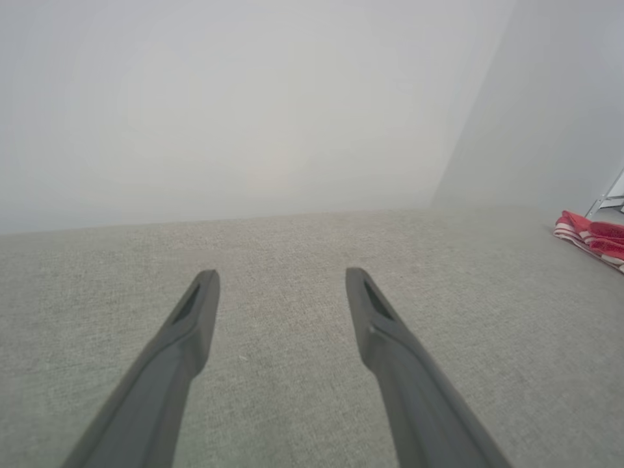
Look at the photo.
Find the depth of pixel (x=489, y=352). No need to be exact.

~208 mm

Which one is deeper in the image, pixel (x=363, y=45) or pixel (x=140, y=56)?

pixel (x=363, y=45)

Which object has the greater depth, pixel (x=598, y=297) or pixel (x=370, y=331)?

pixel (x=598, y=297)

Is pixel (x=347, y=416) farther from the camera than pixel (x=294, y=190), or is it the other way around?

pixel (x=294, y=190)

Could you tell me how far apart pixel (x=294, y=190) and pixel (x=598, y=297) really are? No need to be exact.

~395 mm

